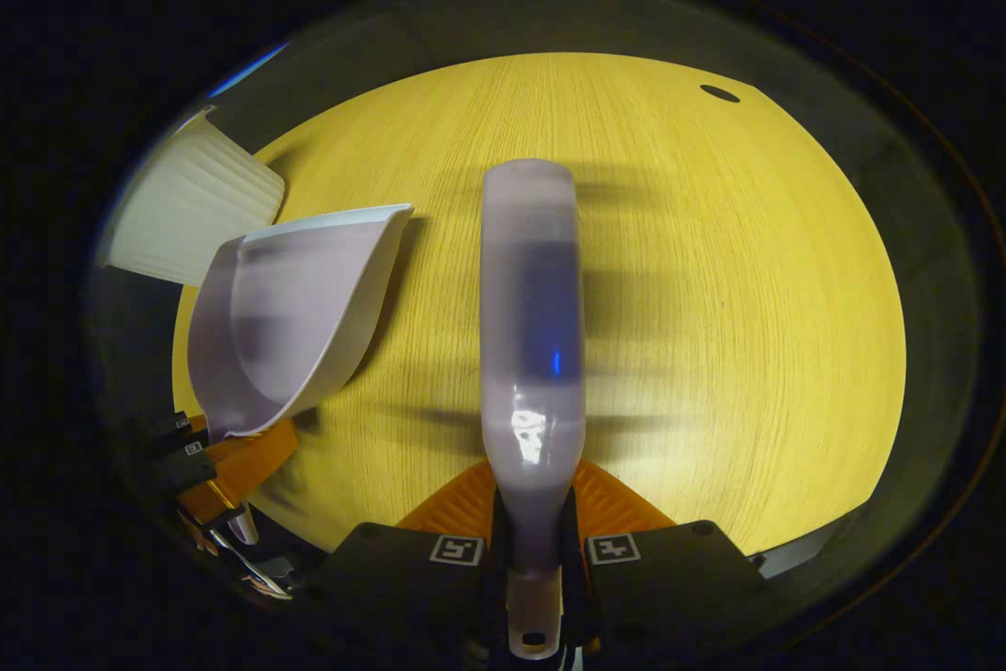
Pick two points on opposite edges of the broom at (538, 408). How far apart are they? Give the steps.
Actual size: about 3.2 cm
Edges: (481, 411), (584, 407)
Size in the image = sqrt((584 - 481)^2 + (411 - 407)^2) = 103 px
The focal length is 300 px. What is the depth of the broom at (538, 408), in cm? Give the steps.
Distance = focal length * actual size / size in the image = 300 * 3.2 / 103 = 9.3 cm
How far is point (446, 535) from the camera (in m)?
0.067
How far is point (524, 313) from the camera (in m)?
0.088
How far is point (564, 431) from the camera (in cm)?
8.9
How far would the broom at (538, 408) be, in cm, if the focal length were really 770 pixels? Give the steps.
Distance = focal length * actual size / size in the image = 770 * 3.2 / 103 = 23.9 cm
